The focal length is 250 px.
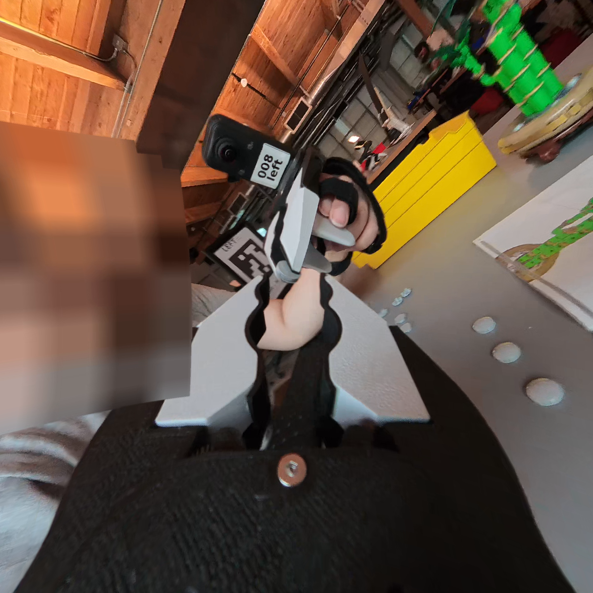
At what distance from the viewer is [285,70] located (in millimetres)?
4650

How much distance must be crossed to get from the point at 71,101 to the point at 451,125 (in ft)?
12.021

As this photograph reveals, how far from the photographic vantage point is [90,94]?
2.604 m

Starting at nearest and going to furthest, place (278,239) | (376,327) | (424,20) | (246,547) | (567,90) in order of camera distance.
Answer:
1. (246,547)
2. (376,327)
3. (278,239)
4. (567,90)
5. (424,20)

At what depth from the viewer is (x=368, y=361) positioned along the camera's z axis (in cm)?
7.9

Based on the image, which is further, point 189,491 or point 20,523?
point 20,523

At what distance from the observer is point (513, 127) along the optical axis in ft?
1.094

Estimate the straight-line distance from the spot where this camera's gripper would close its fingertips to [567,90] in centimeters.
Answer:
40.5

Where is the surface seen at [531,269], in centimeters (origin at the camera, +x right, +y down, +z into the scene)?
(20.3, -2.3, 21.4)

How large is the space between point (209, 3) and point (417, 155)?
9.903ft

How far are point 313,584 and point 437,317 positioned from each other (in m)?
0.283

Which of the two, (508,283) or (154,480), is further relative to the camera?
(508,283)

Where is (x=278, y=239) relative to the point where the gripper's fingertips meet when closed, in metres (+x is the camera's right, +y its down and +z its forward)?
(-0.012, -0.030, 0.033)

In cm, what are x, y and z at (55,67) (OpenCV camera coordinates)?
(-192.1, -182.5, 198.3)

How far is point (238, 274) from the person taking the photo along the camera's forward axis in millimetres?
846

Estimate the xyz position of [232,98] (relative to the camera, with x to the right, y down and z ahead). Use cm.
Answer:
(-118.5, -363.6, 458.0)

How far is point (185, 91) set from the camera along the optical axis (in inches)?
105.46

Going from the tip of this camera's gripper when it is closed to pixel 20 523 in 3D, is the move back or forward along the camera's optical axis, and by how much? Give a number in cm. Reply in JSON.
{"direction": "forward", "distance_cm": 5.7}

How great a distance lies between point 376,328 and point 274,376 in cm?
91.5

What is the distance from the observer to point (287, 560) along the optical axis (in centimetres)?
3.9

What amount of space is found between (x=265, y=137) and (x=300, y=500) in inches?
10.55

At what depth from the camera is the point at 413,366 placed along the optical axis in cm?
7.8

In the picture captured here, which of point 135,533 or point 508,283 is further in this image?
point 508,283

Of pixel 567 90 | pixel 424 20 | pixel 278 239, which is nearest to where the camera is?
pixel 278 239

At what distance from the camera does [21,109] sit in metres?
2.199

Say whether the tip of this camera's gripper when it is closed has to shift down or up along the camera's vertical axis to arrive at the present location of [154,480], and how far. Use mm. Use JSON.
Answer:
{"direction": "down", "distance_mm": 49}

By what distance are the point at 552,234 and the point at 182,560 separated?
1.075ft
